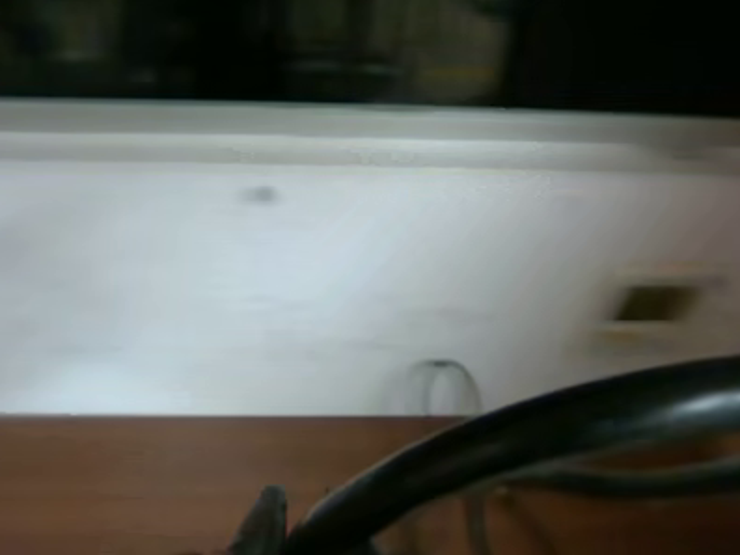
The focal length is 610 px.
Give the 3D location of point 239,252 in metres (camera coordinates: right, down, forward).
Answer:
(-0.126, -0.024, 0.573)

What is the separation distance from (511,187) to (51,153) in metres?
0.40

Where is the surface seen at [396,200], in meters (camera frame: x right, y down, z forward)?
(0.022, -0.069, 0.553)

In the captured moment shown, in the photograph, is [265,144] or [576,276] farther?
[576,276]

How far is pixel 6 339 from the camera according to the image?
617 mm

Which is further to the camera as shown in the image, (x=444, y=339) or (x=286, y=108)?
(x=444, y=339)

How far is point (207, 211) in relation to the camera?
0.54 meters

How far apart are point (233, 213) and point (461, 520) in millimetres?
429

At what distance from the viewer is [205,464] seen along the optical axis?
0.69 m

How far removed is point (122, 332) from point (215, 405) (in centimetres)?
16.1

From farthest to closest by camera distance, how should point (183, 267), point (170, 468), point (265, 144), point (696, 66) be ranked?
point (170, 468)
point (696, 66)
point (183, 267)
point (265, 144)

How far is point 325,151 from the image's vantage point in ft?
1.71

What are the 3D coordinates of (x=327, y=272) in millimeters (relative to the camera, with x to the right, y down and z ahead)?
(-44, -4, 604)

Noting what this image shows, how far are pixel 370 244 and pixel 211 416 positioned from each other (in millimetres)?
327

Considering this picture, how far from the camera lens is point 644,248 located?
0.63 metres

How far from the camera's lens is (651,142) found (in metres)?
0.58

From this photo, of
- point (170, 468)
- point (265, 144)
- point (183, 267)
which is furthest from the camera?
point (170, 468)

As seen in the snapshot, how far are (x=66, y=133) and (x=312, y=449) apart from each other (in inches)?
17.71

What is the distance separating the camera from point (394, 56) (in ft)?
1.96

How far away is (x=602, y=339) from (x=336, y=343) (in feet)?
0.98

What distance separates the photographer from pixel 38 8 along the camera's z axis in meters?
0.53

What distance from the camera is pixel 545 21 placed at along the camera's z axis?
1.950 feet

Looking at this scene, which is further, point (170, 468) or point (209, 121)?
point (170, 468)
